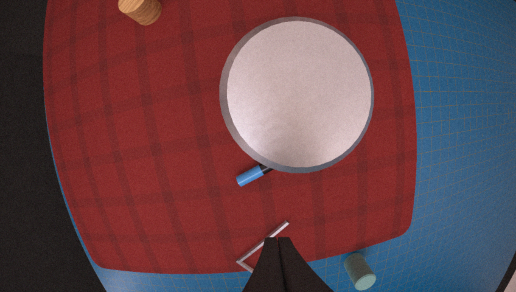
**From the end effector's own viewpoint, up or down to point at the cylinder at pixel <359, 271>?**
down

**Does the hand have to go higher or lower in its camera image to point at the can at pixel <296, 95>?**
up

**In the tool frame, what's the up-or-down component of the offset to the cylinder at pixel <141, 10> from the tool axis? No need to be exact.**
up: 0.16 m

